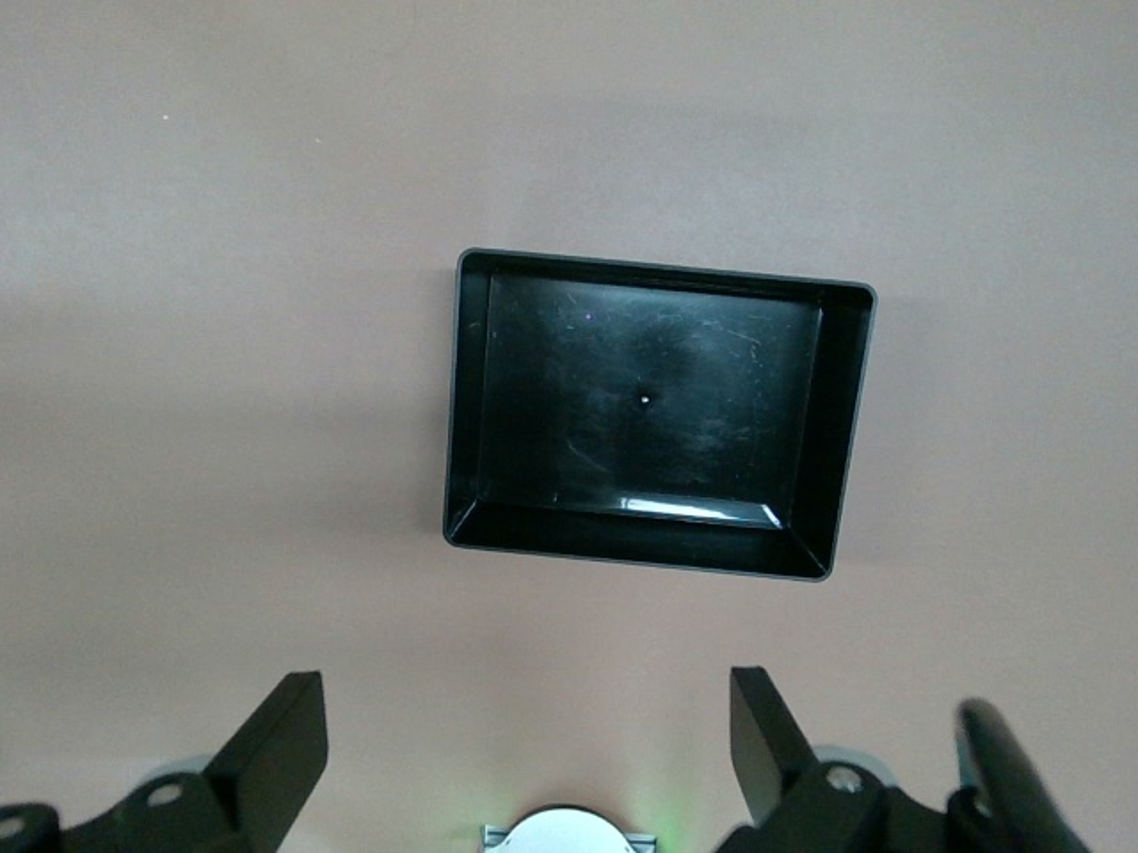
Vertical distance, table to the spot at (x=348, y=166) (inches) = 0.0
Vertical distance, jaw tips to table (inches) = 19.2
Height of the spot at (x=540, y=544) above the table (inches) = 3.3
